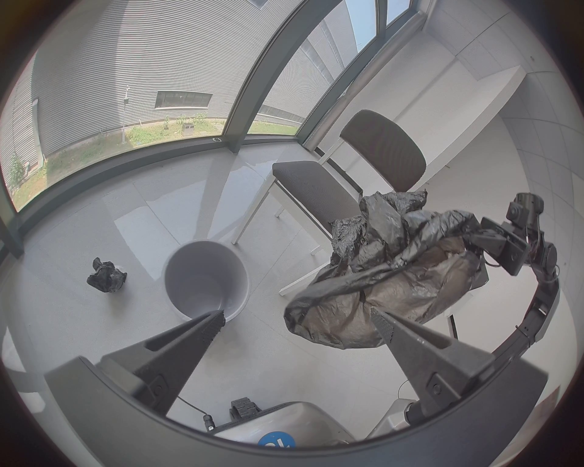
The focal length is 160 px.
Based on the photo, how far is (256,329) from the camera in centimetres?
54.9

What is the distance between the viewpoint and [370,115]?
1.675 feet

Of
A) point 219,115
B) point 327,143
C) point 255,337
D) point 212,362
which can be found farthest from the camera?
point 327,143

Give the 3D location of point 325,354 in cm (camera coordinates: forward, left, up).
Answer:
(63.9, -15.8, -57.7)

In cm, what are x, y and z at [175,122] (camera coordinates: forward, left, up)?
(62.7, 64.5, 61.9)

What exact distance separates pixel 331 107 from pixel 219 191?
193.8 centimetres

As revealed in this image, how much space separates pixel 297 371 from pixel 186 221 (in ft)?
2.62

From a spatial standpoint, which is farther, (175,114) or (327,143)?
(327,143)

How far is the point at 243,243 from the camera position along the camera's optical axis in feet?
2.42

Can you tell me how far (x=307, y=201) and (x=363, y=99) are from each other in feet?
7.49

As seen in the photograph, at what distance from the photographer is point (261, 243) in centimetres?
80.1

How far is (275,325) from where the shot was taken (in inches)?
23.64

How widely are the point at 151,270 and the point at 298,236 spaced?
0.79 meters

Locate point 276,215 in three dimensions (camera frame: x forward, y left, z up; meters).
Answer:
(0.981, 0.100, 0.117)

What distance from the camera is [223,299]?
506mm

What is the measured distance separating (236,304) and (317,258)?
675 millimetres

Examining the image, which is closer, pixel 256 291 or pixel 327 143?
pixel 256 291

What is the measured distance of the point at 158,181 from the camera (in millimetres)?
612

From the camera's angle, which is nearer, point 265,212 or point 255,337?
point 255,337

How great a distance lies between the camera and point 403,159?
0.53 metres

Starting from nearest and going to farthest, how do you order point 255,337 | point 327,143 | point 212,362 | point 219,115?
point 212,362
point 255,337
point 219,115
point 327,143

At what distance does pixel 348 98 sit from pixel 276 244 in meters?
2.16

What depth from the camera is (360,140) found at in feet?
1.84
